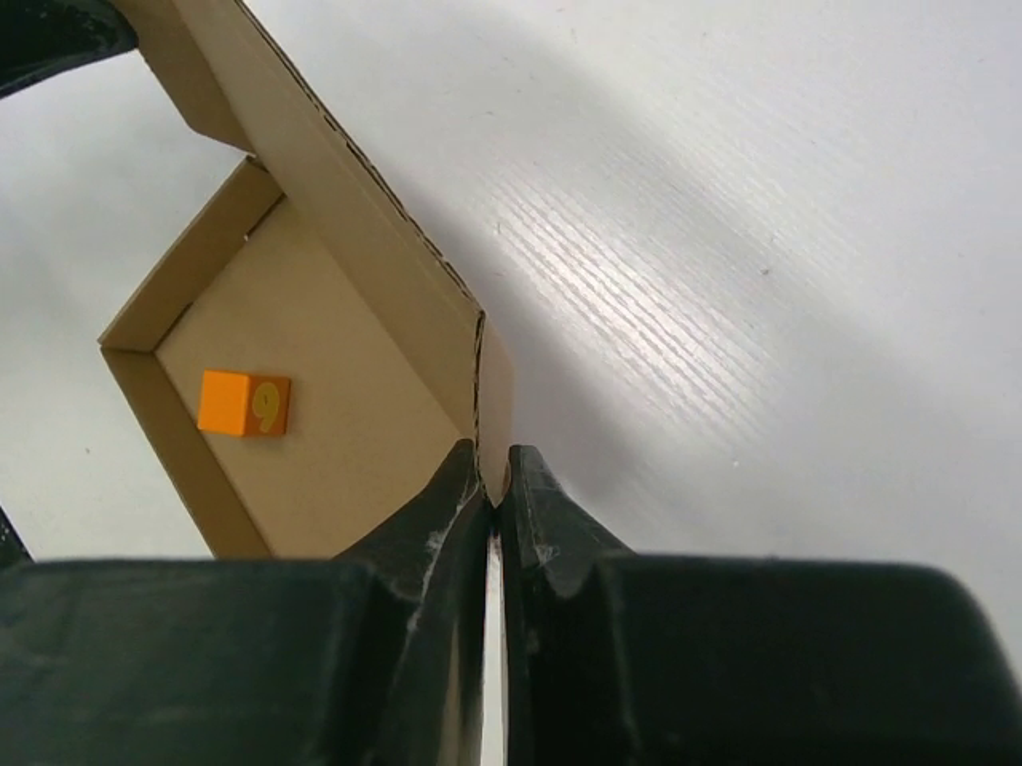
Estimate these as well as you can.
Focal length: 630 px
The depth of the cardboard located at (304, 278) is 309 millimeters.
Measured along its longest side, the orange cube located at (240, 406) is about 39 millimeters.
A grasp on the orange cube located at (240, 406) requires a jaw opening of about 28 millimeters.
